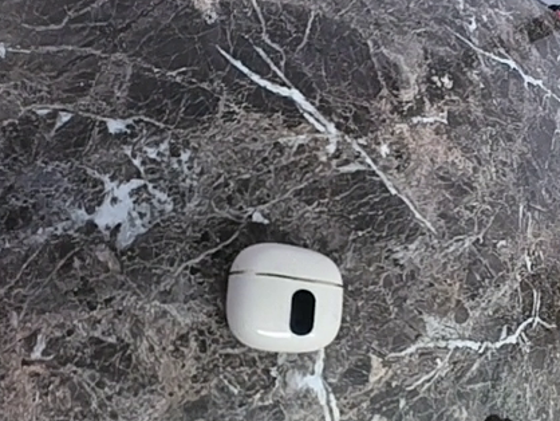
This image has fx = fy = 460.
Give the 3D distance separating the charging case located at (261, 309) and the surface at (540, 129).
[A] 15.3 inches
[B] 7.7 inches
A
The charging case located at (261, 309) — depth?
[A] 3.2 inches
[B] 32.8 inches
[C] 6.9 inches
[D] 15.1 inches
C
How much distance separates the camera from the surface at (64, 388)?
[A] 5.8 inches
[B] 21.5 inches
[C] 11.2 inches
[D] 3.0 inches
A
